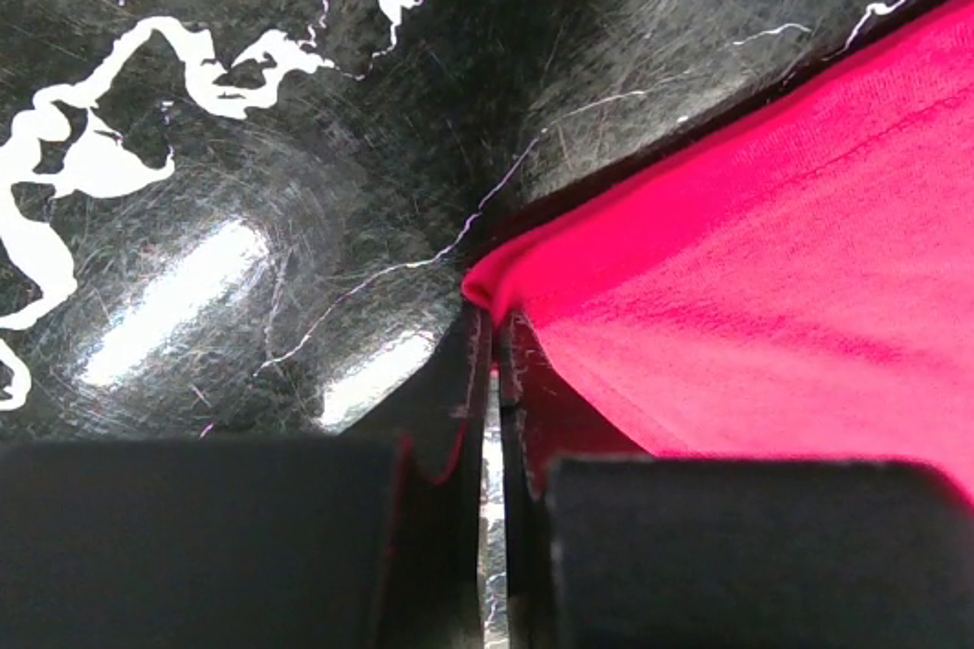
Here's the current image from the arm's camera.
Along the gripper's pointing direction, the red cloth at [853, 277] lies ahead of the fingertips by 0.6 cm.
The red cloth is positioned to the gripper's right.
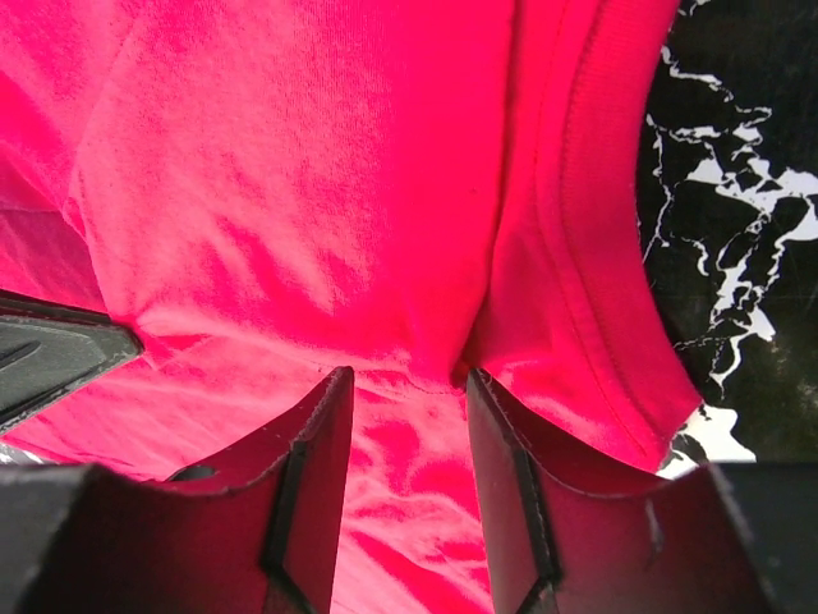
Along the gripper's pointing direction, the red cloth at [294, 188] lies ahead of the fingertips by 5.2 cm.
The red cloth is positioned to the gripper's left.
